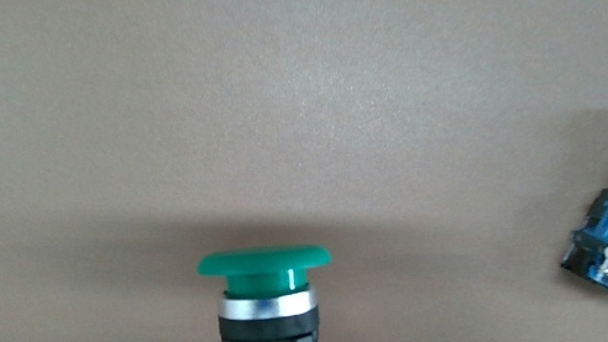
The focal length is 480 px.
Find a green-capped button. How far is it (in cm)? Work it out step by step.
Location: (261, 273)
Opposite edges: (262, 247), (267, 296)
Span in the image = √((267 − 262)² + (296 − 247)²) = 49 px
Real span ≈ 1.5 cm
Distance = focal length × real span / span in the image = 480 × 1.5 / 49 = 14.7 cm
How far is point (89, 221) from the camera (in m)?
0.206
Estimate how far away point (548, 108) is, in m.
0.200
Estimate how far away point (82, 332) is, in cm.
21.2
